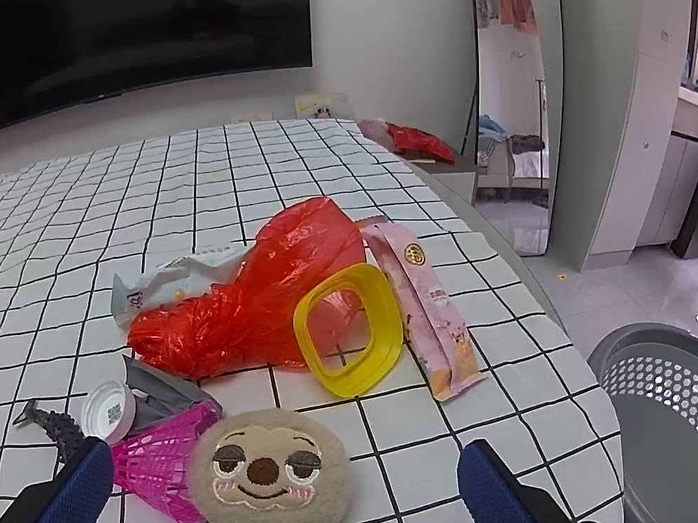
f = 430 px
**Question:** Should the camera pan left to bring the pink shuttlecock to the centre of the shot? Return JSON.
**Answer:** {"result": "yes"}

**Question:** From the camera's view, which side of the pink snack wrapper should I push, right or left, to slide it away from the pink shuttlecock? Return JSON.
**Answer:** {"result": "left"}

**Question:** Trimming the image from the bottom edge upward, which of the pink snack wrapper or the pink shuttlecock stays visible longer? Return JSON.
**Answer:** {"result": "the pink snack wrapper"}

